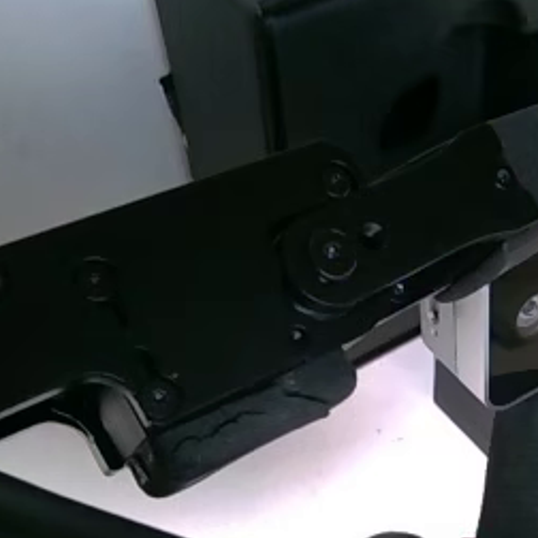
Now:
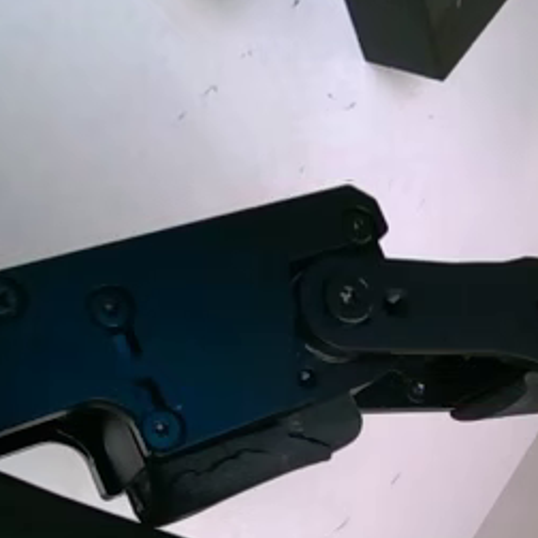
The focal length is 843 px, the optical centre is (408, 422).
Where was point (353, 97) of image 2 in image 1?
[428, 426]
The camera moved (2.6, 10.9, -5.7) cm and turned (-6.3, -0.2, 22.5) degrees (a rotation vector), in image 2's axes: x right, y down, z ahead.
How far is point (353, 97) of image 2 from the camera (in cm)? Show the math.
In image 1: (428, 426)
Lens distortion: small
Without the rotation = (428, 426) rotated by (6.3, 0.2, -22.5) degrees = (413, 327)
Parallax in y = 327 - 97 = 230 px
Pixels from centre = 327 - 422 = -95 px
Depth = (focal length · move down - pixels from centre · move ahead) / parallax = (843 · 10.9 - (-95) · (-5.7)) / 230 = (9188.7 - 541.5) / 230 = 8647.2 / 230 = 37.6 cm
